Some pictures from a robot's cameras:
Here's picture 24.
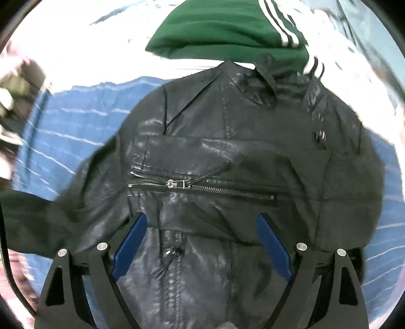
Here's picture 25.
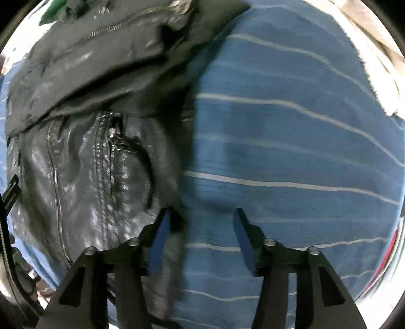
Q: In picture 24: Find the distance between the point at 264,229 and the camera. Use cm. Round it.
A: 9
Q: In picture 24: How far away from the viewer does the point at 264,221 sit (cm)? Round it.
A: 9
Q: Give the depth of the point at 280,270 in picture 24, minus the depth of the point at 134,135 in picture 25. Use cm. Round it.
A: -4
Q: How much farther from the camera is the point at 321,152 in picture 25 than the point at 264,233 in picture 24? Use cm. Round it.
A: 3
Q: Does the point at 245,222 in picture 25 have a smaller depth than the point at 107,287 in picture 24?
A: nope
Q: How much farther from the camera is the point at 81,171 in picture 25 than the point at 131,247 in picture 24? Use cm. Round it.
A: 3
